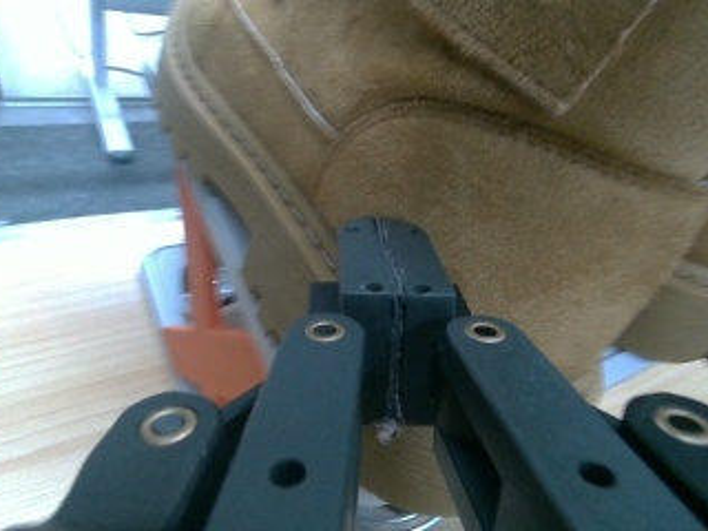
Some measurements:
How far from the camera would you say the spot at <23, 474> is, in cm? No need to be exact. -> ~25 cm.
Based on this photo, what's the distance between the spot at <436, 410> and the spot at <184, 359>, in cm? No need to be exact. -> ~23 cm.
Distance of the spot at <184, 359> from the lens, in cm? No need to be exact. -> ~29 cm.
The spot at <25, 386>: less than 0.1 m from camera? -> Nope.
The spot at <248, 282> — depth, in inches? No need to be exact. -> ~7 in.
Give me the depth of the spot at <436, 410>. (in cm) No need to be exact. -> ~9 cm.
